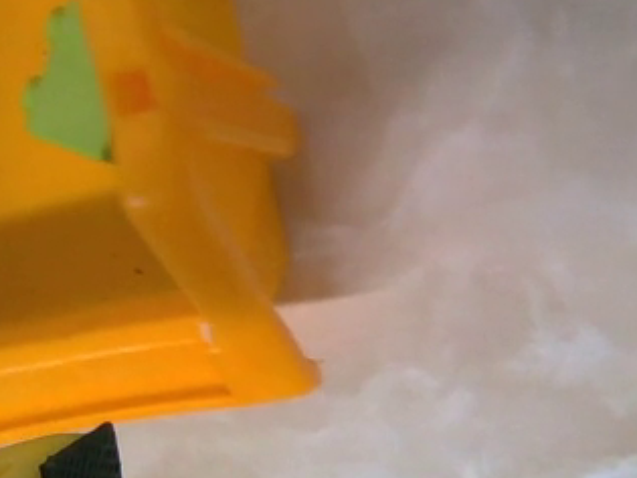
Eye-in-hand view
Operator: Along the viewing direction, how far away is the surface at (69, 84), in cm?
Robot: The estimated depth of the surface at (69, 84) from the camera is 17 cm.
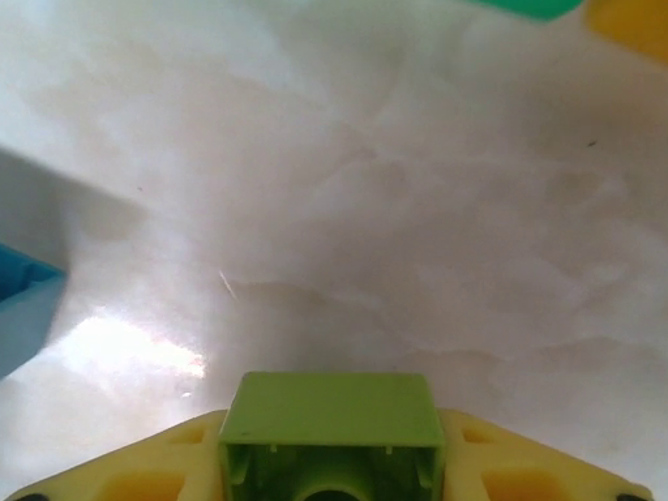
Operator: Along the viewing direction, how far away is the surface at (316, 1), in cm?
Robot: The estimated depth of the surface at (316, 1) from the camera is 9 cm.
